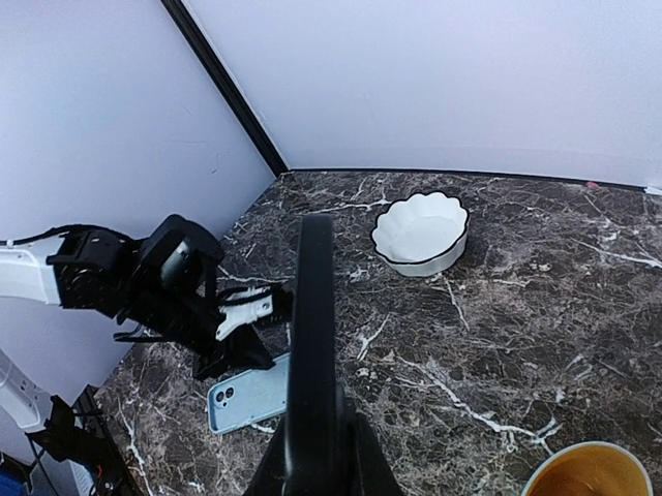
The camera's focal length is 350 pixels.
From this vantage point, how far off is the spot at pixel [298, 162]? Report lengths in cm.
88.6
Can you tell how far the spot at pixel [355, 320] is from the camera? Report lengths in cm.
46.1
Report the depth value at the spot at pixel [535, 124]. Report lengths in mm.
446
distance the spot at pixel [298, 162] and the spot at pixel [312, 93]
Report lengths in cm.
23.6
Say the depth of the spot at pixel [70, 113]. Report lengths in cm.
54.5
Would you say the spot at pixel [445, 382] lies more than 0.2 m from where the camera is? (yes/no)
Yes.
